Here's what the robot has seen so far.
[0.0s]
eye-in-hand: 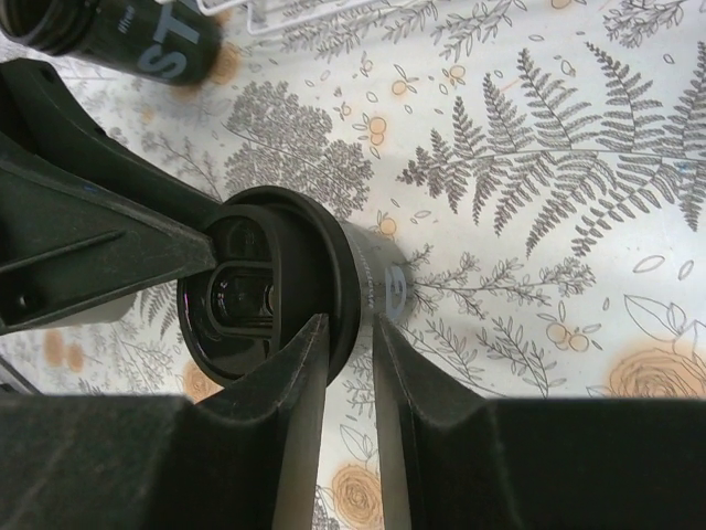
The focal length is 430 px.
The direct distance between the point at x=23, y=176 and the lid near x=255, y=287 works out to nine centimetres.
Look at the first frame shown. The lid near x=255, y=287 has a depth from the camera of seventeen centimetres.
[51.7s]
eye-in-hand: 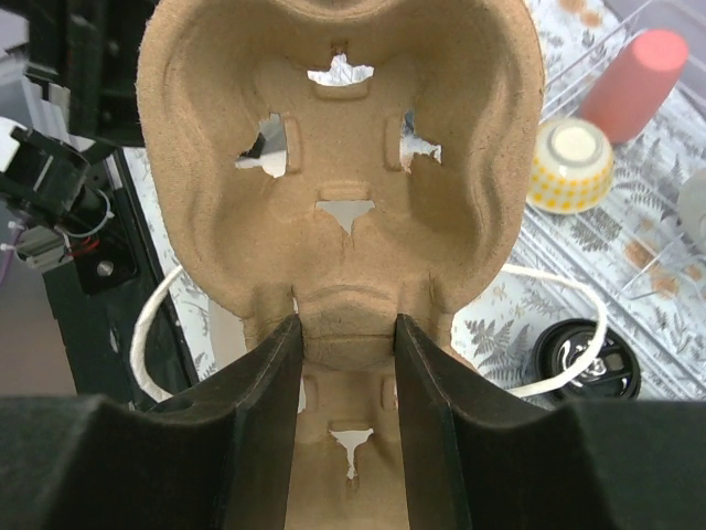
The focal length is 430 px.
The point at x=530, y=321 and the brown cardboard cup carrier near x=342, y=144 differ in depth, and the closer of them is the brown cardboard cup carrier near x=342, y=144.
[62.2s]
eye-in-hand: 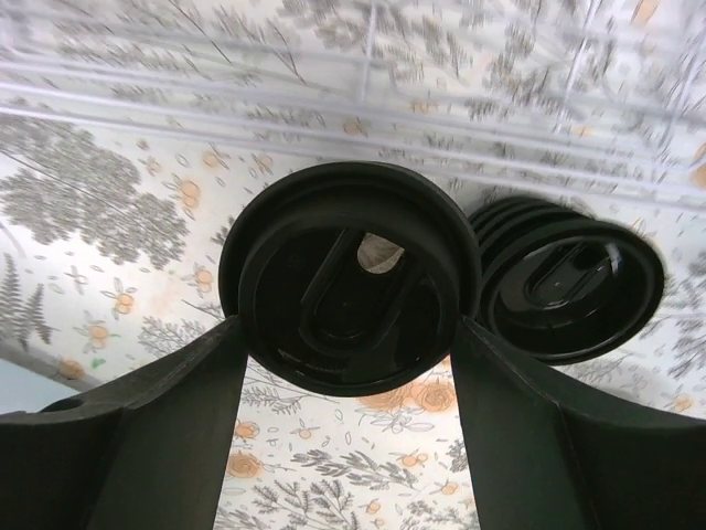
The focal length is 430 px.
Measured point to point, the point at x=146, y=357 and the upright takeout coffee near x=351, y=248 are twenty-five centimetres apart.
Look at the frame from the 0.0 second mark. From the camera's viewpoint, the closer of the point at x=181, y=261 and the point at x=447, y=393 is the point at x=447, y=393.
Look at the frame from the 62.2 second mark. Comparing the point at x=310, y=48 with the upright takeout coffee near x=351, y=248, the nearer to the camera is the upright takeout coffee near x=351, y=248.
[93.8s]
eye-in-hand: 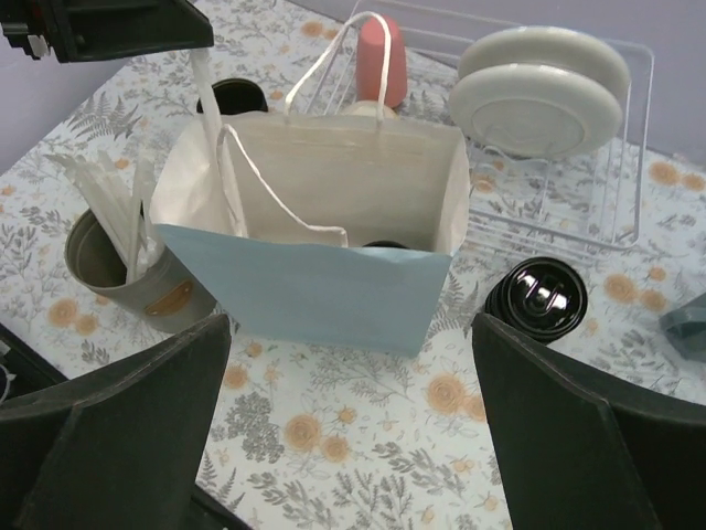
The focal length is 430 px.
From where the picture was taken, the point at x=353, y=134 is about thirty-five centimetres away.
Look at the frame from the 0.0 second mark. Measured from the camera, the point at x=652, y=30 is nineteen centimetres away.
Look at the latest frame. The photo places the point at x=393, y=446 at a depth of forty-nine centimetres.
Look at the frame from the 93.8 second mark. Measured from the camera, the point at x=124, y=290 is forty-two centimetres away.
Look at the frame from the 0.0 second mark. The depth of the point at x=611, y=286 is twenty centimetres.
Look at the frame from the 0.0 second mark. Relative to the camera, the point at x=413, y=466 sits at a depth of seven centimetres.
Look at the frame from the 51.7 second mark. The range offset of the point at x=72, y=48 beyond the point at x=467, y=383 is seven centimetres.
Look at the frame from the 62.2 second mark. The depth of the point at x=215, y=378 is eleven centimetres.
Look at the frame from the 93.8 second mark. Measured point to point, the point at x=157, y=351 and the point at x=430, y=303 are twenty-seven centimetres apart.
